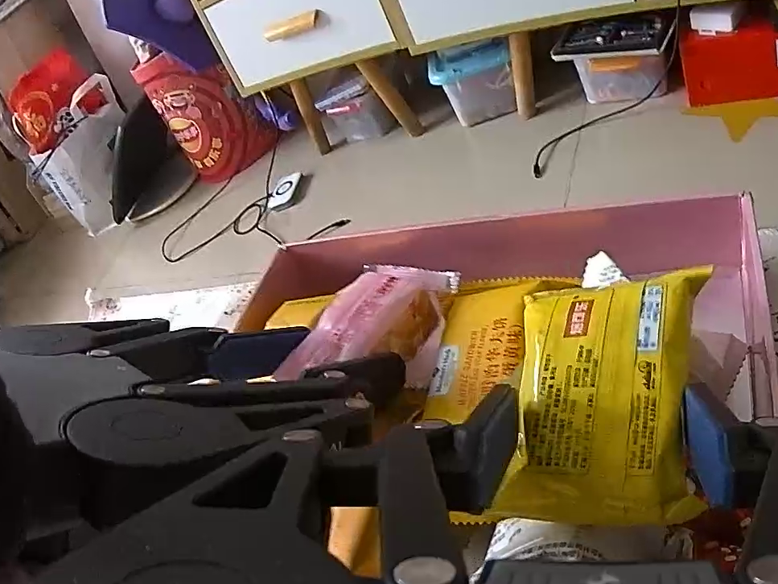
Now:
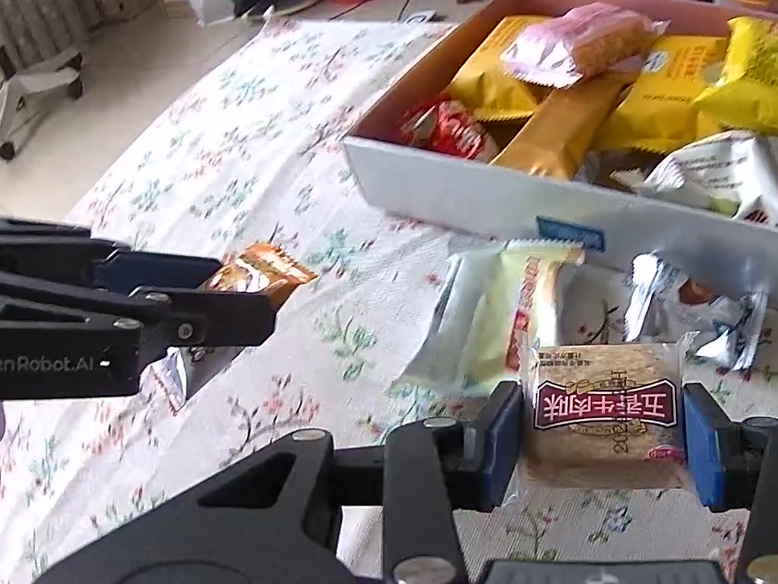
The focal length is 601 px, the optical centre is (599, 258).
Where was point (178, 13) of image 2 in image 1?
[69, 226]
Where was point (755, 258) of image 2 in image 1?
out of view
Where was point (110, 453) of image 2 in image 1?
out of view
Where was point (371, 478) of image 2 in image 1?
on the gripper
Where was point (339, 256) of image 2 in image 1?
out of view
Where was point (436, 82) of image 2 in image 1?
hidden
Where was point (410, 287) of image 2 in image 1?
out of view
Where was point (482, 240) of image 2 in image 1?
out of view
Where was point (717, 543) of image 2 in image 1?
out of view
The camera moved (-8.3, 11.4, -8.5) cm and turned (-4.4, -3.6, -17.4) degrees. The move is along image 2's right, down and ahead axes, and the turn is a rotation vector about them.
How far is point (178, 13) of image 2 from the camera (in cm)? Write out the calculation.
Match in image 1: (69, 226)
Lens distortion: too large to triangulate
Estimated depth ≈ 147.7 cm
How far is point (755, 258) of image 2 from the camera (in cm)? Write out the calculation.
Match in image 1: out of view, so can't triangulate
Estimated depth ≈ 23.3 cm
